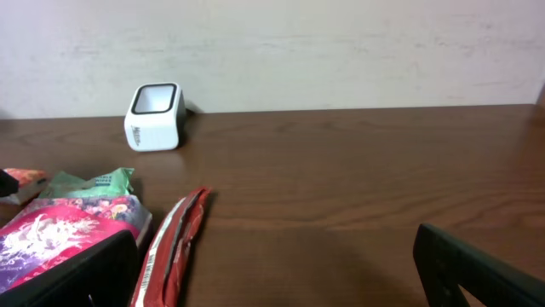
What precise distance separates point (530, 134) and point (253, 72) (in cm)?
50.8

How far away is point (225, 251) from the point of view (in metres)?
0.29

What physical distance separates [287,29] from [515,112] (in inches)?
19.05

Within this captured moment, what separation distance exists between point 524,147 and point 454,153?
11.6 centimetres

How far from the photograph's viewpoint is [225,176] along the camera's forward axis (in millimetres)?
412

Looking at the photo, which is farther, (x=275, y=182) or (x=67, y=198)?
(x=275, y=182)

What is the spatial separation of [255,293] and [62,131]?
1.852ft

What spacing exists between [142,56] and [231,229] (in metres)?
0.42

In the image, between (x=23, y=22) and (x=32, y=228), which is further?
(x=23, y=22)

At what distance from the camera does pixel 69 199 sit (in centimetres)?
29.5

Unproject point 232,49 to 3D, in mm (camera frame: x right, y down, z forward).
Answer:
(-75, -203, 543)

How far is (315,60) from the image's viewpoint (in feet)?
1.80

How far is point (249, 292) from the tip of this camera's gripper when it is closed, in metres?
0.18

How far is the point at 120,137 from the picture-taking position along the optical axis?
1.765ft

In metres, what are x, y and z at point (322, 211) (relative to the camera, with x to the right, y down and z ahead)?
(0.063, 0.072, 0.334)

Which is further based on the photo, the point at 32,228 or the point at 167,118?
the point at 167,118

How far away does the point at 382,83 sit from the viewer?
0.57 meters

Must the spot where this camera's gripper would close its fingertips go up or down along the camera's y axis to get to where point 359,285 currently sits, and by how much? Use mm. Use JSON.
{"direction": "down", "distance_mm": 86}

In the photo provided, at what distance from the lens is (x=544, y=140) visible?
452mm

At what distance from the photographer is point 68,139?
0.55 metres

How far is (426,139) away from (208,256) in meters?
0.40

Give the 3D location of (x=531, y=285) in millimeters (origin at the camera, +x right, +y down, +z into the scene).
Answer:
(54, 28, 57)

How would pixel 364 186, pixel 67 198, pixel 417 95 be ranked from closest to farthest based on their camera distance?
pixel 67 198 < pixel 364 186 < pixel 417 95

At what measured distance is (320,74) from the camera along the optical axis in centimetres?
56.4

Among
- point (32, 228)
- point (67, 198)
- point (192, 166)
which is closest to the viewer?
point (32, 228)

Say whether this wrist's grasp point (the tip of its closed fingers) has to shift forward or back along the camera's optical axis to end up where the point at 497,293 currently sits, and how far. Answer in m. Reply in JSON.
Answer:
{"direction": "back", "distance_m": 0.033}

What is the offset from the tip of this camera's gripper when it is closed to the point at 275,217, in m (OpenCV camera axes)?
(0.007, 0.043, 0.235)
